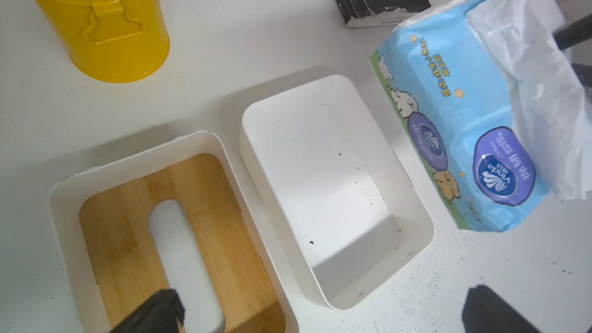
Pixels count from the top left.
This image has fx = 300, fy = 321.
The lateral correction needed for the tissue box at (438, 73) is to the right.
To line the gripper up with the tissue box at (438, 73) in its own frame, it must move 0.037 meters up.
The axial distance from the jaws to the tissue box at (438, 73) is 0.111 meters.
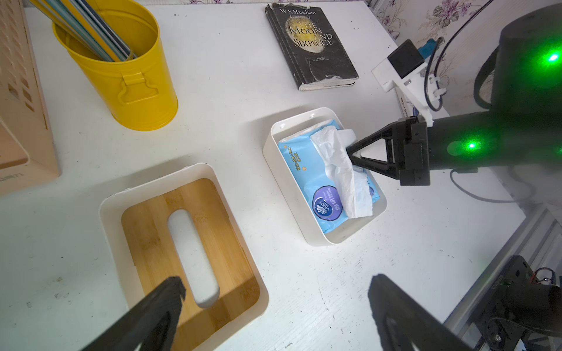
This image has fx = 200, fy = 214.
The lateral correction needed for the tissue box at (289, 126) is to the right.
To line the gripper up with the black book in its own frame, it must move 0.105 meters up.
The axial distance from the jaws to the tissue box at (289, 126) is 0.246 meters.
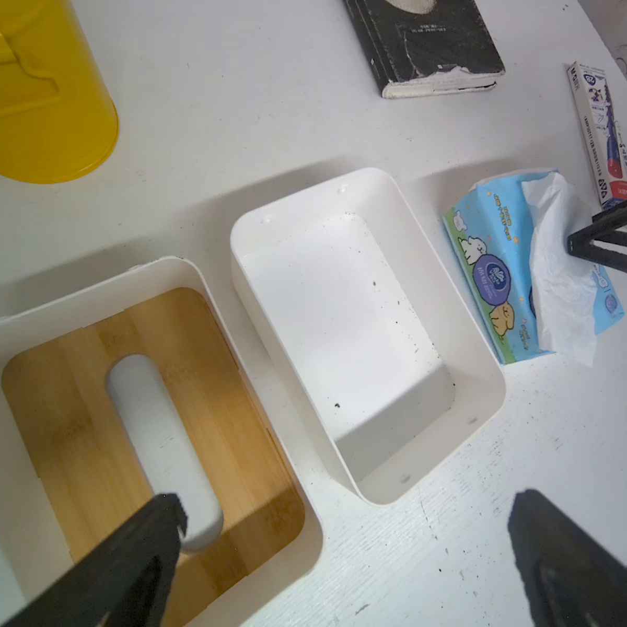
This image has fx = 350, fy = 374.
The lateral correction needed for the tissue box at (489, 223) is to the right.
To line the gripper up with the tissue box at (489, 223) in its own frame, it must move 0.020 meters up.
The axial distance from the jaws to the tissue box at (489, 223) is 0.212 meters.
